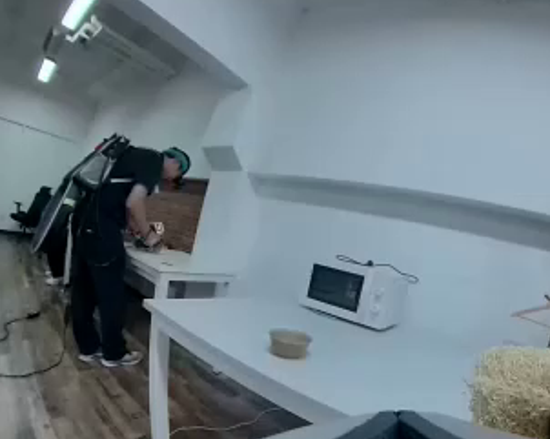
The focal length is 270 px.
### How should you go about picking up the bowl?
Grip it gently by the rim and keep it level as you lift, in case there's something in it.

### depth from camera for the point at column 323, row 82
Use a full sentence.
The point at column 323, row 82 is at a depth of 200.2 centimeters.

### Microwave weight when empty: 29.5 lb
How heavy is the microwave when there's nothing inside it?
29.5 lb

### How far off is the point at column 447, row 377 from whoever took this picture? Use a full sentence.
Looking through the camera, the point at column 447, row 377 is about 57.1 centimeters away.

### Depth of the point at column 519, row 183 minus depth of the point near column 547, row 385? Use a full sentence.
The additional distance from the camera to the point at column 519, row 183, beyond the point near column 547, row 385, is 95.5 centimeters.

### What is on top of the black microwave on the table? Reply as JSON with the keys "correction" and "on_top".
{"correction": "The microwave is white with a dark door window, not black.", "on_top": "a dark power cord"}

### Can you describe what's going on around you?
I'm in a room with pale walls and a wood-look floor, facing a white table that holds a microwave and a bowl, with a straw-coloured, shaggy block off to the right. Further back, a person in dark clothes and a cap is leaning over another white table, working with their hands. Cables trail across the floor, and ceiling lights are on above.

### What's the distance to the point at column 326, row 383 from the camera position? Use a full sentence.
In camera coordinates, the point at column 326, row 383 has a depth of 52.3 centimeters.

